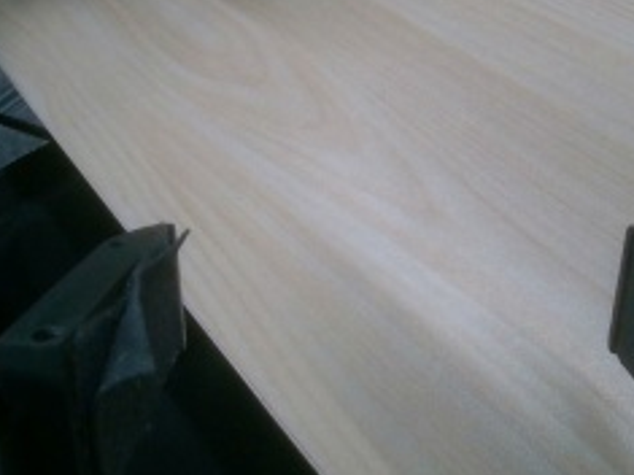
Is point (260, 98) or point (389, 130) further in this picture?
point (260, 98)

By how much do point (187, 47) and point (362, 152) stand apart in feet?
0.288

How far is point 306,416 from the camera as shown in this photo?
13.9cm

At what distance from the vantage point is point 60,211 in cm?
35.7

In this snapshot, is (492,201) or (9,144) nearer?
(492,201)

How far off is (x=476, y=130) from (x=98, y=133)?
0.128 metres

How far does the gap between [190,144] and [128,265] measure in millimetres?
115

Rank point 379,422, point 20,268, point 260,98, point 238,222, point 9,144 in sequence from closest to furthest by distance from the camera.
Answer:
1. point 379,422
2. point 238,222
3. point 260,98
4. point 20,268
5. point 9,144

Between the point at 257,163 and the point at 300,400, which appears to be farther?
the point at 257,163

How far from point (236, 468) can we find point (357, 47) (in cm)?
18.0

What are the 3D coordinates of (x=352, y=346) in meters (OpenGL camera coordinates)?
(0.009, -0.027, -0.144)

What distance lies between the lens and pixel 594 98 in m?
0.159

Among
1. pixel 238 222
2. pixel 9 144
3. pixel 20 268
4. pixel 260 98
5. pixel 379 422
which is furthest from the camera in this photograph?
pixel 9 144

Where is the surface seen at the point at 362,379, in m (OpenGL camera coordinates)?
(0.011, -0.033, -0.139)

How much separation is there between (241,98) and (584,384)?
0.436 ft

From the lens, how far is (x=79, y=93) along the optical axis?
0.217 meters

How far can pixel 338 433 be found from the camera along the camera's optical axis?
5.31 inches

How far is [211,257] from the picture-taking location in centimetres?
16.7

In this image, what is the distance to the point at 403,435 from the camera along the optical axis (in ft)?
0.429

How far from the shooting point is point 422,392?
134mm

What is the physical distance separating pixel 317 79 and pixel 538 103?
0.070 meters

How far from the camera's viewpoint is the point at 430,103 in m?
0.173

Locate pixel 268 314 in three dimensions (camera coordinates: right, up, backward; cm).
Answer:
(-1.3, -2.0, -15.4)
